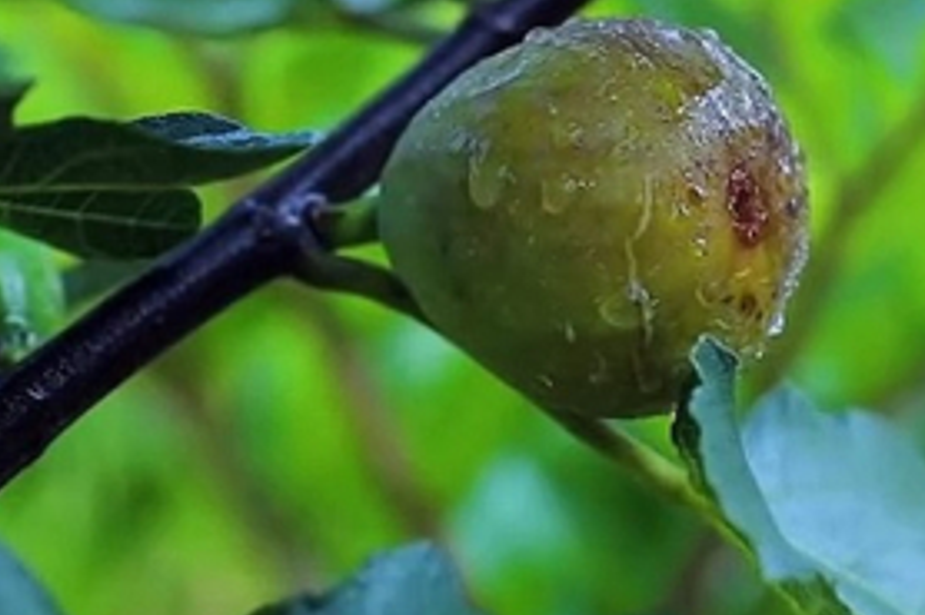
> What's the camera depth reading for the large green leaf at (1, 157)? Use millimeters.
around 408 millimetres
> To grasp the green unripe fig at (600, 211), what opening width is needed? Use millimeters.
around 48 millimetres
